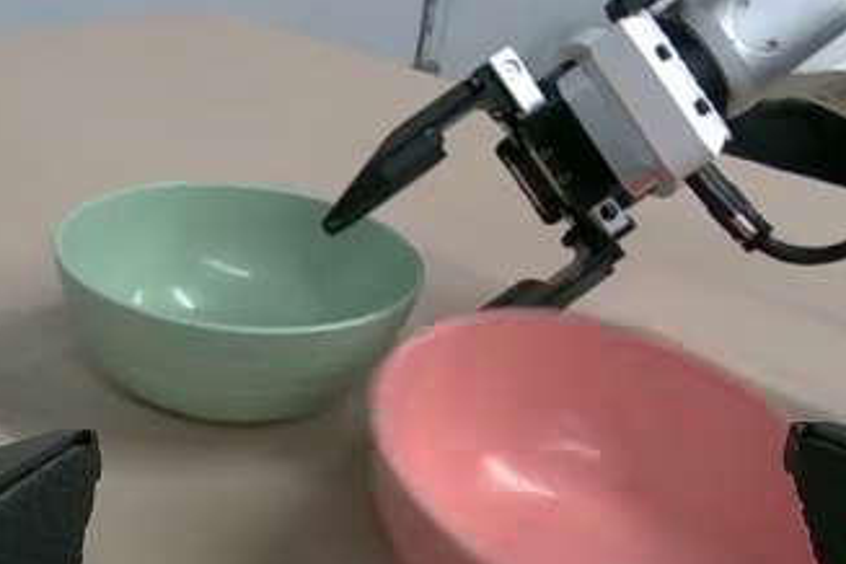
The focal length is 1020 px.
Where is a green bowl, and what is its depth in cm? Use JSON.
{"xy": [210, 296], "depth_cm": 42.6}
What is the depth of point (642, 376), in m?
0.34
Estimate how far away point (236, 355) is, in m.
0.33
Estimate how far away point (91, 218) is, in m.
0.39
